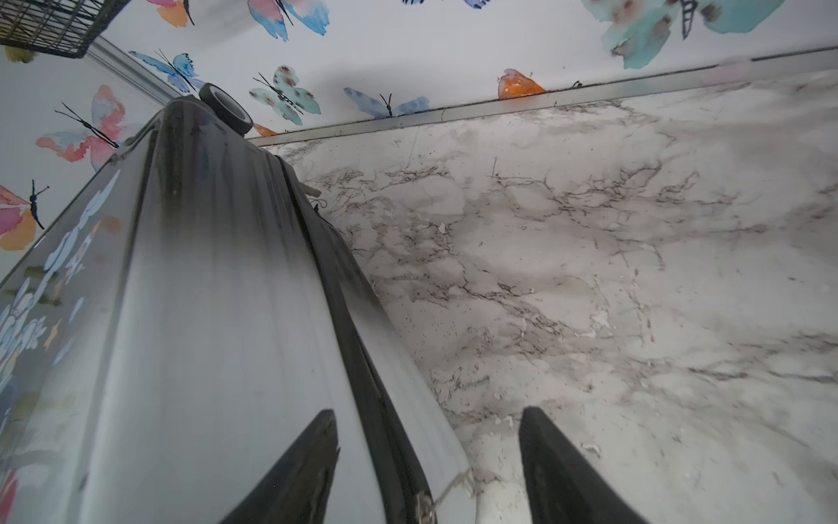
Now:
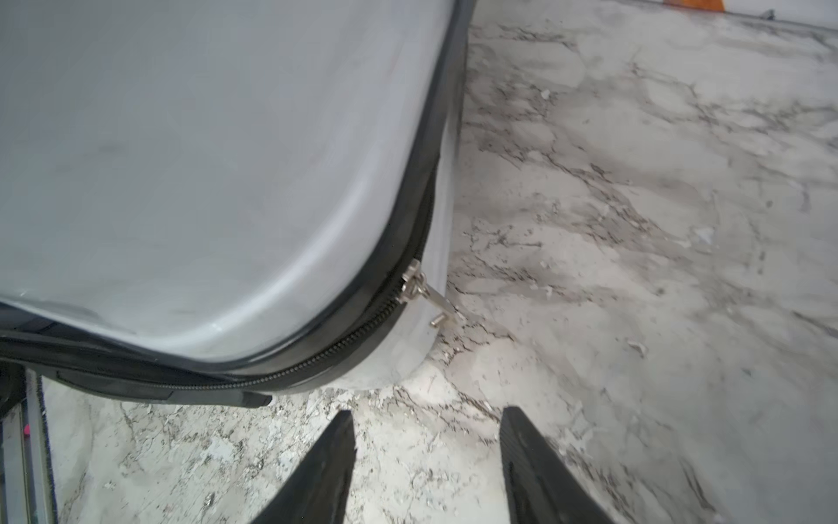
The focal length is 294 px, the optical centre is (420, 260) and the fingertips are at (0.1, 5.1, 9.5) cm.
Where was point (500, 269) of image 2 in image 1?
[466, 413]
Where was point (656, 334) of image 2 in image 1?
[601, 430]
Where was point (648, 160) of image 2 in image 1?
[538, 264]
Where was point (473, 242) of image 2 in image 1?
[438, 395]
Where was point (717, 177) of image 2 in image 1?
[591, 261]
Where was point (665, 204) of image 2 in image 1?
[564, 301]
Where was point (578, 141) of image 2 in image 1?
[481, 264]
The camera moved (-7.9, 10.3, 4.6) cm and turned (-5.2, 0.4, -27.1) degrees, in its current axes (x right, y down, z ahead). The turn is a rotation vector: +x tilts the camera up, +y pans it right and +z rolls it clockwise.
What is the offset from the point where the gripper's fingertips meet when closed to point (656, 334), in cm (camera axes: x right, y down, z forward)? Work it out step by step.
Match in image 1: (601, 430)
Lens distortion: small
With the camera's turn undone = (601, 430) rotated by (5.2, -0.4, 27.1) degrees = (503, 455)
Parallax in x = 503 - 656 = -153 px
Pixels from centre = 503 - 420 = 83 px
Depth = (focal length * move right - pixels from centre * move ahead) / parallax = (294 * (-7.9) - 83 * 4.6) / (-153) = (-2322.6 - 381.8) / (-153) = -2704.4 / (-153) = 17.7 cm
Right of the camera ~ 14.3 cm
Down from the camera ~ 4.1 cm
Offset = (right, down, depth) - fingertips = (14.3, 4.1, 17.7) - (0.1, 5.1, 9.5) = (14.2, -1.0, 8.2) cm
Between the fingers? no
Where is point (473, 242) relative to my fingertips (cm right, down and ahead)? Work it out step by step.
Match in image 1: (438, 395)
Lens distortion: small, but non-square pixels can throw off triangulation
Depth ~ 24.2 cm
Right of the camera = (x - centre x) * depth / focal length = (473 - 420) * 24.2 / 294 = 4.4 cm
Down from the camera = (y - centre y) * depth / focal length = (242 - 260) * 24.2 / 294 = -1.5 cm
Offset = (right, down, depth) - fingertips = (4.4, -1.5, 24.2) - (0.1, 5.1, 9.5) = (4.3, -6.6, 14.7) cm
Between the fingers? no
